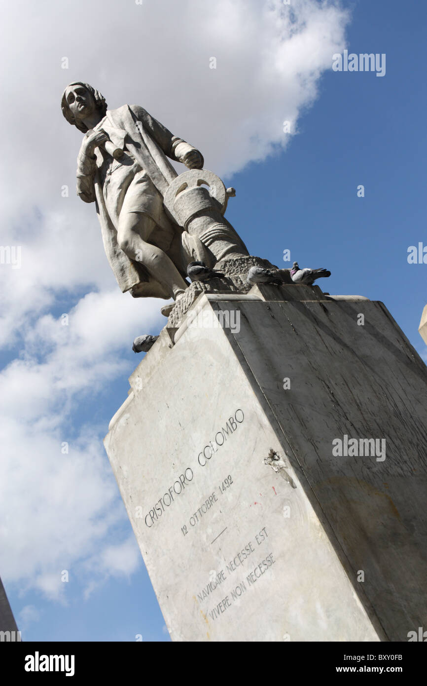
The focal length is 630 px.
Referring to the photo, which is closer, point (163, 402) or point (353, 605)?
point (353, 605)

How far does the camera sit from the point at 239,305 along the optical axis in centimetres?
430

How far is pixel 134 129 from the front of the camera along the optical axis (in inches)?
263

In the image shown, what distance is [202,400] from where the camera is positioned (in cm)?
424

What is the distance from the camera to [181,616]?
14.2ft

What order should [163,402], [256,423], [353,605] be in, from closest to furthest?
[353,605] → [256,423] → [163,402]

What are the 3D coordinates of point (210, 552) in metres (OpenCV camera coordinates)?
(-0.02, 1.34, 4.05)

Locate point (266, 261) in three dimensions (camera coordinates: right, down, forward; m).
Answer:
(0.45, -0.69, 5.32)

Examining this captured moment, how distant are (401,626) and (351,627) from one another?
0.25 m

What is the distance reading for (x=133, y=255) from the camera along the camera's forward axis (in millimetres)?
5898

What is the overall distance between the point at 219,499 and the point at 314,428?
783 mm

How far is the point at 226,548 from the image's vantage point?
3.93 m

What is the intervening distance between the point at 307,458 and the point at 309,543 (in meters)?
0.47

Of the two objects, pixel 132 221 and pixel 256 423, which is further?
pixel 132 221

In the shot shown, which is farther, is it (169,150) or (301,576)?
(169,150)

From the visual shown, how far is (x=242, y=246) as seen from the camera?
5641 millimetres

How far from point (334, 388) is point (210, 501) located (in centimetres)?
109

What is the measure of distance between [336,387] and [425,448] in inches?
27.5

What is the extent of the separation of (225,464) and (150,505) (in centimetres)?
96

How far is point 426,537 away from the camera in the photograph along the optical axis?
3.62 metres

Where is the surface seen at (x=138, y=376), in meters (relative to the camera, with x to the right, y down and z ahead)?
(-0.59, 0.26, 4.95)

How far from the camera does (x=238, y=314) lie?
421cm

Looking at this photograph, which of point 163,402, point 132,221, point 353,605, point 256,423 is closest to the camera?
point 353,605
